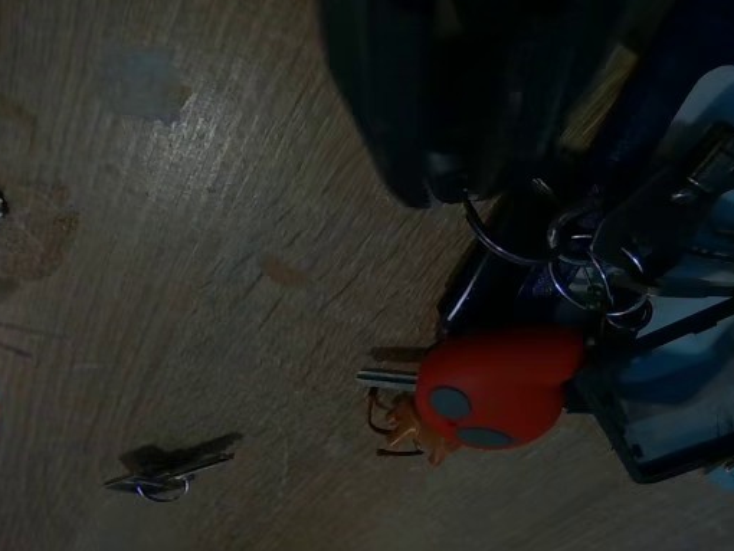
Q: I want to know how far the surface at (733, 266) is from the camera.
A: 137 mm
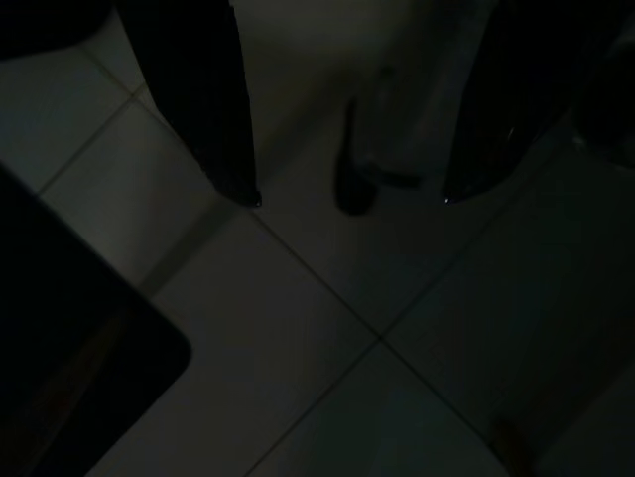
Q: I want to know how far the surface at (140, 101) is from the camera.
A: 672 mm
